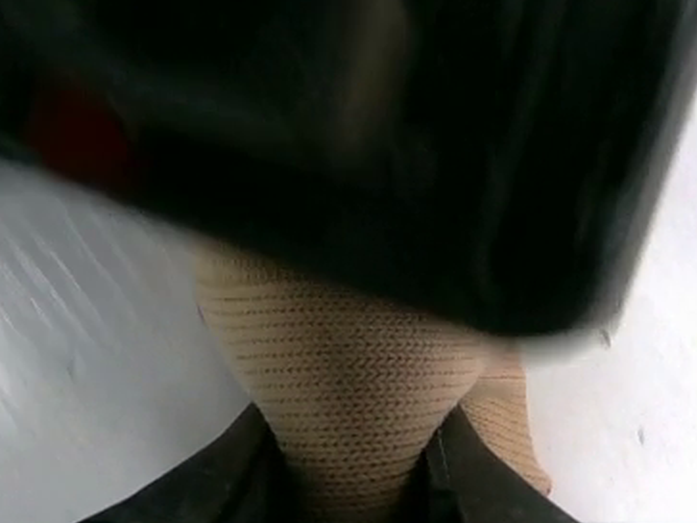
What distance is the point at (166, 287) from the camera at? 15.4 cm.
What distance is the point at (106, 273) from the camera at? 15.1 cm.
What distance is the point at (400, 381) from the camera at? 10.3 cm.
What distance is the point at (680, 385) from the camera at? 17.9 cm.
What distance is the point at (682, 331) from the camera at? 18.0 cm.
